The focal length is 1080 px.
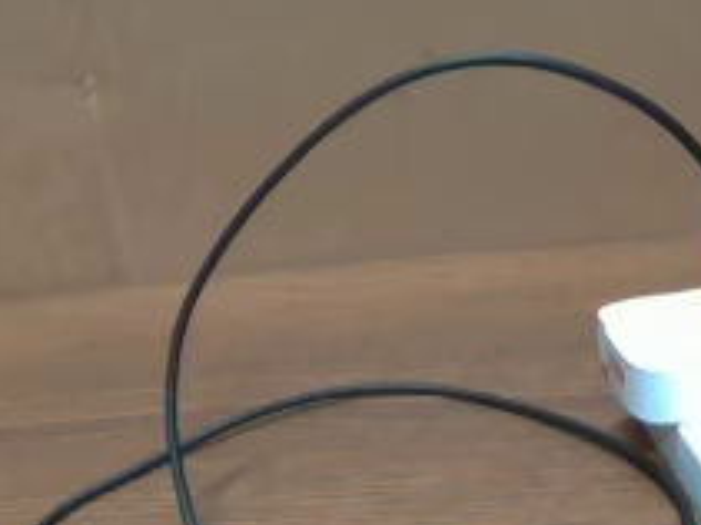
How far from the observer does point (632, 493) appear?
411 millimetres

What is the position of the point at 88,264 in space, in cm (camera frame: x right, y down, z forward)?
(-16.0, 0.1, 65.0)

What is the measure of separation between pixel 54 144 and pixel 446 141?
0.742 feet

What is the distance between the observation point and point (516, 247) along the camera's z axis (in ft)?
2.079

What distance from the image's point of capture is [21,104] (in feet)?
2.016

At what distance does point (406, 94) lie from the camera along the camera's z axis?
60.4cm

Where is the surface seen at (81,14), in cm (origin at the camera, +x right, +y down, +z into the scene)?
(-14.9, -13.7, 59.4)

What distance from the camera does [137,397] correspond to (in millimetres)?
519

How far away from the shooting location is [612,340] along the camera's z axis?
0.420 m

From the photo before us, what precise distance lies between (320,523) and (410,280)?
0.217 meters

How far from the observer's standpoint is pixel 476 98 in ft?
1.980

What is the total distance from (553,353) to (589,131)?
0.153m

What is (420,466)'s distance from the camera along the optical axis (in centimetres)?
44.1

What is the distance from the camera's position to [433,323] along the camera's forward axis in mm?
556

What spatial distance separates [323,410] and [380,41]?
0.215m

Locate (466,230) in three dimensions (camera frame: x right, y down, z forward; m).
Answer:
(0.067, -0.018, 0.632)
